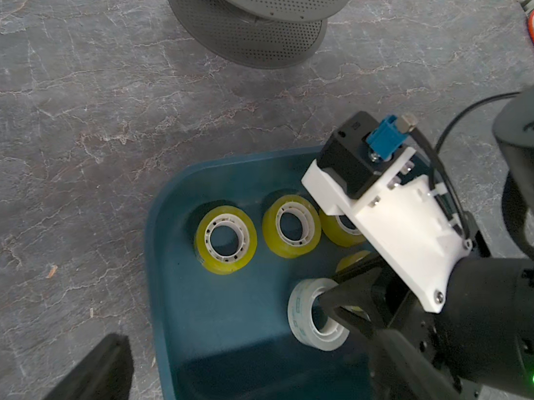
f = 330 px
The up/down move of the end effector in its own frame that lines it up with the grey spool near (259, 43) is 1.6 inches up.
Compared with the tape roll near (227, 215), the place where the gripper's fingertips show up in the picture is lower.
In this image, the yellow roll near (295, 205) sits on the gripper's right.
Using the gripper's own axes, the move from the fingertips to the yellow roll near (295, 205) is 1.7 inches right, 2.7 inches down and 7.0 inches forward.
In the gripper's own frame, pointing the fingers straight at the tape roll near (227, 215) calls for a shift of 0.6 inches left and 2.5 inches down.
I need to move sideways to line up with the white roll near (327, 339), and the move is 2.4 inches right.
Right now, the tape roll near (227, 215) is 6.7 inches from the gripper tips.
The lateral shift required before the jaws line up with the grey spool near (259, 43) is 0.6 inches right.
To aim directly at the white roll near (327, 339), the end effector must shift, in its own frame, down.
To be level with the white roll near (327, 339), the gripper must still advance 4.0 inches.
